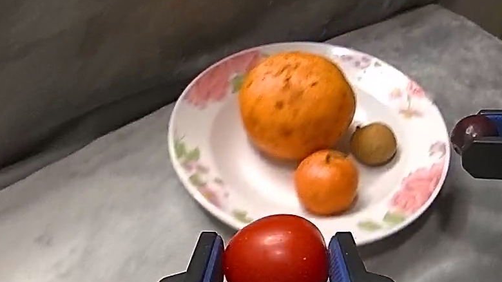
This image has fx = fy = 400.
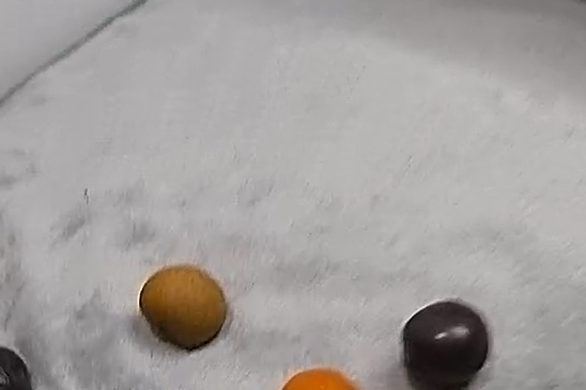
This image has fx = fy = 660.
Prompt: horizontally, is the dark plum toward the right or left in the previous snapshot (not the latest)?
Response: right

